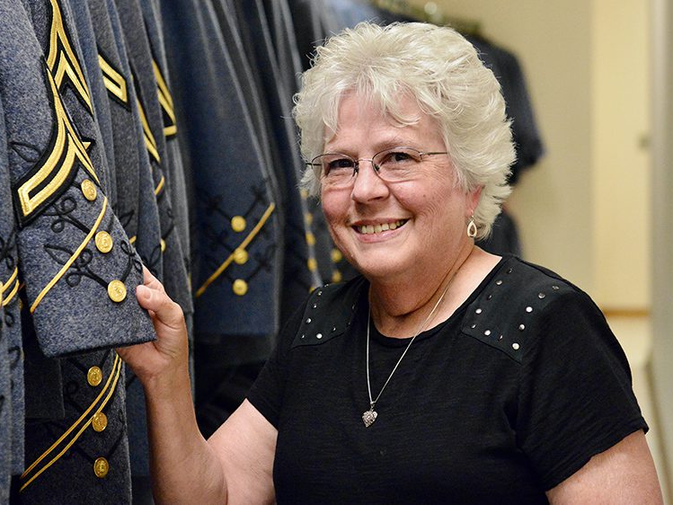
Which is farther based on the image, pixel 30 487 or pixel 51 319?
pixel 30 487

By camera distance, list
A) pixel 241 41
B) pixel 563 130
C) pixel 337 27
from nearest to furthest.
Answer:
1. pixel 241 41
2. pixel 337 27
3. pixel 563 130

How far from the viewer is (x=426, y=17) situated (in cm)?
443

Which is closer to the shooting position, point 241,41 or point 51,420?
point 51,420

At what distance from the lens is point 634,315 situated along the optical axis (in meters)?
8.15

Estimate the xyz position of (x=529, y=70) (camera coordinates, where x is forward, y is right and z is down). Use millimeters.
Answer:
(5471, 997, -940)

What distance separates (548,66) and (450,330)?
4.22m

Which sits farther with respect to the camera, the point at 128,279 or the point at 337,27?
the point at 337,27

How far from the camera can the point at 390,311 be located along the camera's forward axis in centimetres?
158

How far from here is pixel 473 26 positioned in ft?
17.3

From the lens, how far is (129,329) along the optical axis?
1.10 meters

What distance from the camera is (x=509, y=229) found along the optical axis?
199 inches

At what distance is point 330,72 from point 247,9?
2.33ft

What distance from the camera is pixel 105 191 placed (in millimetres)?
1257

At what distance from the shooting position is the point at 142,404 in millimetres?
1559

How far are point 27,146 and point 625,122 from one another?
291 inches

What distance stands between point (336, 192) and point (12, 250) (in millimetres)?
580

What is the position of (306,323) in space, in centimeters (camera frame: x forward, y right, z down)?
(167, -5, 11)

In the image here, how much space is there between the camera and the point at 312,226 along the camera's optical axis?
244cm

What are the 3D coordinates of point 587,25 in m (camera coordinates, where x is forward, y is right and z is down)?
(5.45, 1.29, -1.17)

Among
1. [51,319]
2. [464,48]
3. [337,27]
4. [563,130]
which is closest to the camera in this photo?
[51,319]

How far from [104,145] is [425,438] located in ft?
1.90

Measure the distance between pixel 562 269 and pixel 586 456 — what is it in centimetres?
435
